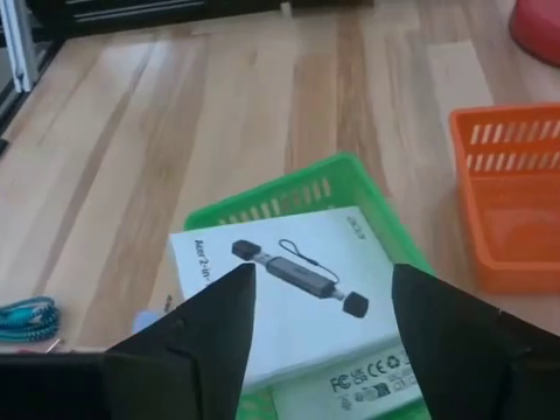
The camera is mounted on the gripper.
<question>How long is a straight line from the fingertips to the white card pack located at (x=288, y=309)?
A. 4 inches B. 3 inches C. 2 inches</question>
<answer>B</answer>
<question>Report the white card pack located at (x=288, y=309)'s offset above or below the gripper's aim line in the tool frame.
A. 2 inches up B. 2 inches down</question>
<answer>B</answer>
